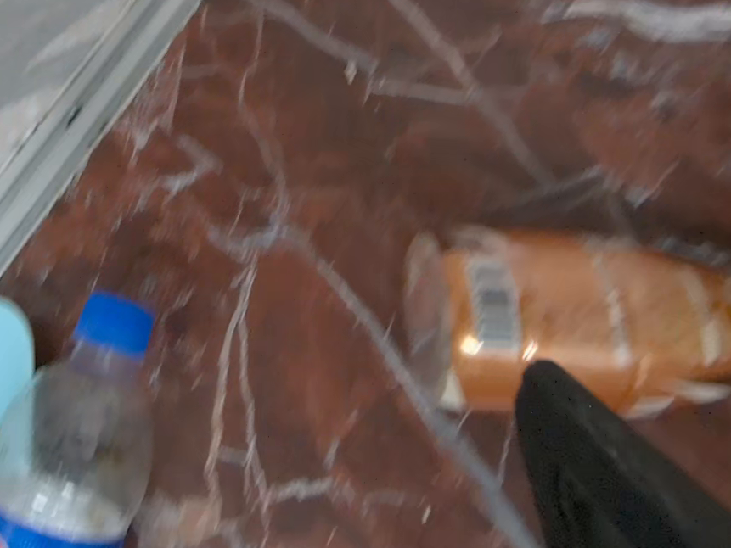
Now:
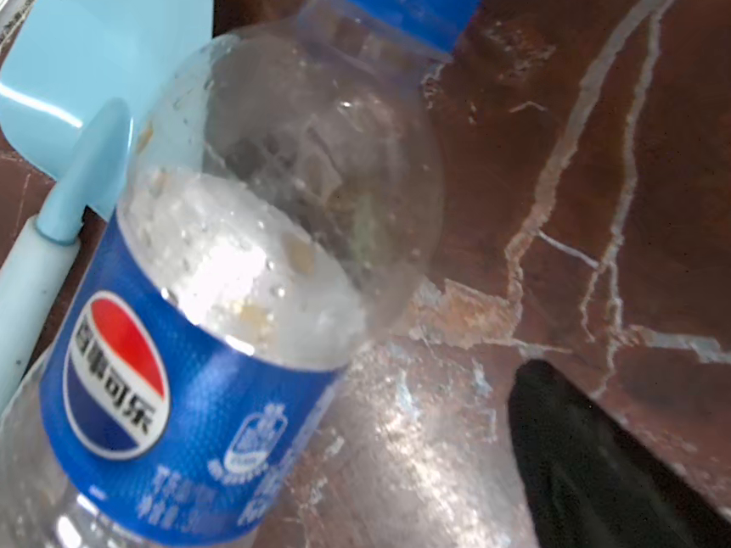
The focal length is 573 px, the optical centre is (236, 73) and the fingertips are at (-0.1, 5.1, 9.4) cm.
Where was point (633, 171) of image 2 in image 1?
[250, 400]
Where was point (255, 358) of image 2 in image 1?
[59, 536]
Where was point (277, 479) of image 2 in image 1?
out of view
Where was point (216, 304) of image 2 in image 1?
[38, 509]
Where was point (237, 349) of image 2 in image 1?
[53, 537]
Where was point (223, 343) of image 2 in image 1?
[45, 535]
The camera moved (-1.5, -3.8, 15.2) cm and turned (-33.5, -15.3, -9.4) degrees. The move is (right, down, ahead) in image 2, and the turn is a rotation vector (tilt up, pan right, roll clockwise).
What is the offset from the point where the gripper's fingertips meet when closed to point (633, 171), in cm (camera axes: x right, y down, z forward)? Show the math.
Same point in image 1: (250, 400)
Lens distortion: small
With the camera's turn undone = (250, 400) rotated by (33.5, 15.3, 9.4) degrees = (376, 49)
Parallax in x = 376 - 633 = -257 px
Pixels from centre = 376 - 236 = 140 px
Depth = (focal length * move right - pixels from centre * move ahead) / parallax = (573 * (-1.5) - 140 * 15.2) / (-257) = (-859.5 - 2128) / (-257) = -2987.5 / (-257) = 11.6 cm
Right of the camera = (x - centre x) * depth / focal length = (633 - 236) * 11.6 / 573 = 8.0 cm
Down from the camera = (y - centre y) * depth / focal length = (171 - 73) * 11.6 / 573 = 2.0 cm
From the fingertips = (right, down, depth) - fingertips = (8.0, 2.0, 11.6) - (-0.1, 5.1, 9.4) = (8.1, -3.1, 2.2) cm
Between the fingers? no
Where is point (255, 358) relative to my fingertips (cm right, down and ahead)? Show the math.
Same point in image 1: (59, 536)
Lens distortion: small, but non-square pixels can throw off triangulation
Depth ~ 9.6 cm
Right of the camera ~ 0.3 cm
Down from the camera ~ 4.4 cm
From the fingertips = (right, down, depth) - fingertips = (0.3, 4.4, 9.6) - (-0.1, 5.1, 9.4) = (0.4, -0.7, 0.2) cm
Between the fingers? yes
